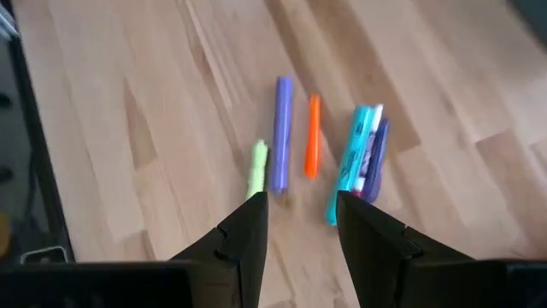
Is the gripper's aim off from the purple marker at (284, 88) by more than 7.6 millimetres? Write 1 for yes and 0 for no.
1
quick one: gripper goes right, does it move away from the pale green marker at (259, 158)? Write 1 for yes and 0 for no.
1
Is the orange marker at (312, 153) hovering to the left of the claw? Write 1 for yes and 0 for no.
0
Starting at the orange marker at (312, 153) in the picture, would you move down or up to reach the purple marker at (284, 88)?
up
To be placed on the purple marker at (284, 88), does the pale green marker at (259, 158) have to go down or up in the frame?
up
